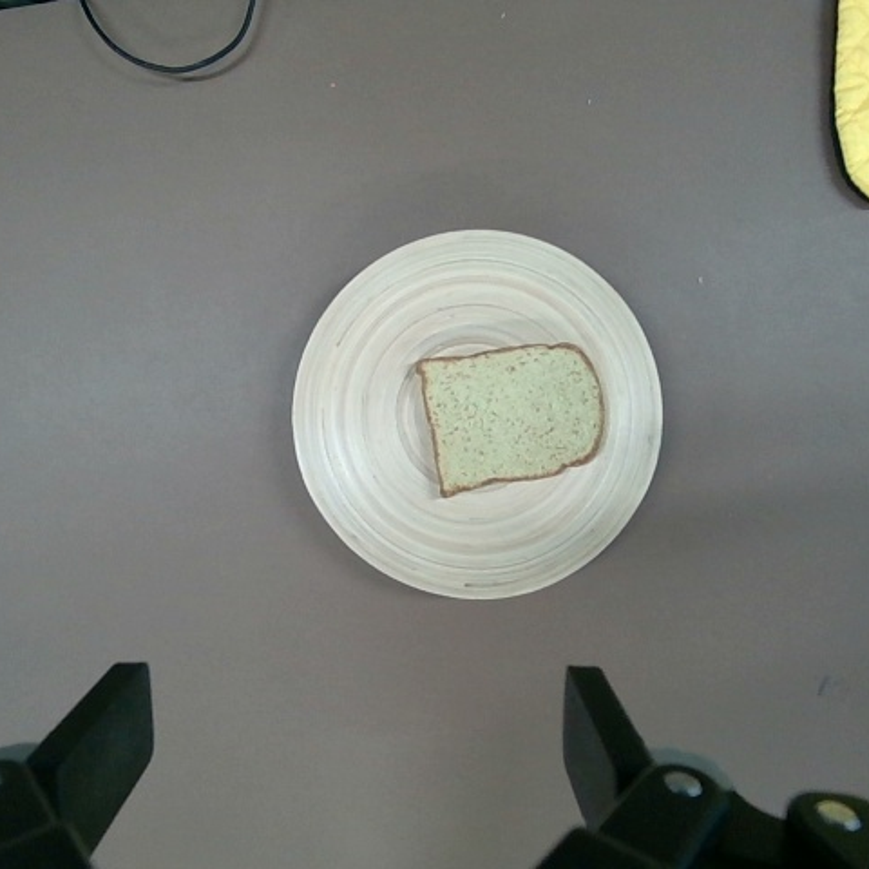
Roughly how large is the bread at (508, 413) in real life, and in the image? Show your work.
True size ≈ 14.2 cm
Edge pixels: (431, 429), (601, 394)
Size in the image = √((601 − 431)² + (429 − 394)²) = 174 px
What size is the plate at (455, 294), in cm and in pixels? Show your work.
True size ≈ 30.3 cm
Edge pixels: (347, 544), (607, 285)
Size in the image = √((607 − 347)² + (544 − 285)²) = 367 px
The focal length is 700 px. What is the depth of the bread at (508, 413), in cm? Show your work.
Distance = focal length × true size ÷ size in the image = 700 × 14.2 ÷ 174 = 57.1 cm
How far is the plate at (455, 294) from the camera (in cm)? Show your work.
Distance = focal length × true size ÷ size in the image = 700 × 30.3 ÷ 367 = 57.8 cm
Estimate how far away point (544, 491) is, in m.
0.59
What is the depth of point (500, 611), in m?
0.63
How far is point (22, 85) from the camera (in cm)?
59.9
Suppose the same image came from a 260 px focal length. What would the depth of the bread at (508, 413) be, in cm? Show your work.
Distance = focal length × true size ÷ size in the image = 260 × 14.2 ÷ 174 = 21.2 cm
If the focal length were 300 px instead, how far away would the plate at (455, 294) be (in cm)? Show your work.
Distance = focal length × true size ÷ size in the image = 300 × 30.3 ÷ 367 = 24.8 cm
